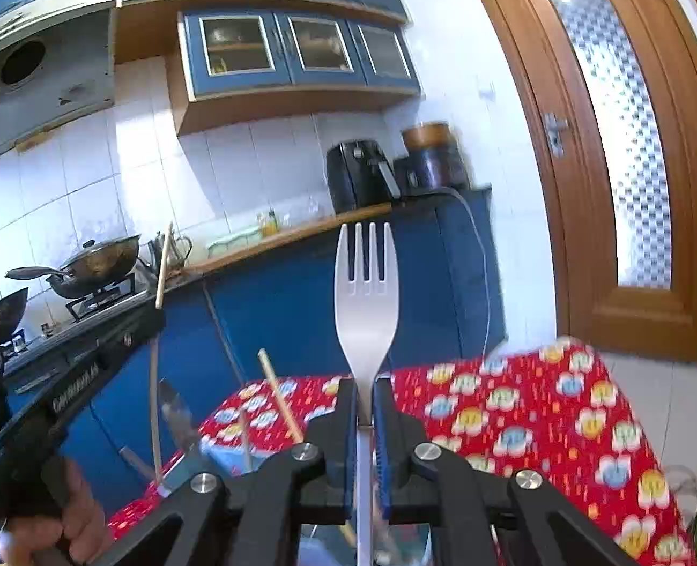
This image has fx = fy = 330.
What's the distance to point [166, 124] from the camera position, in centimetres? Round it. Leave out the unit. 104
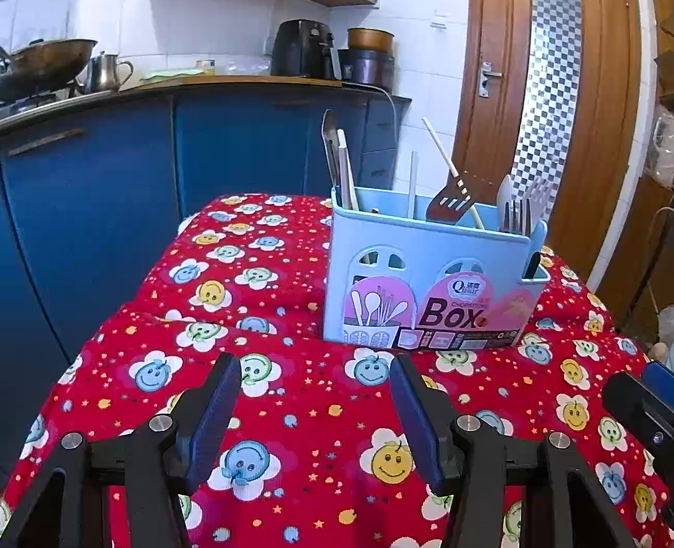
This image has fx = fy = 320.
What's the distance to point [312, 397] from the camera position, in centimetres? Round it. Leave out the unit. 20
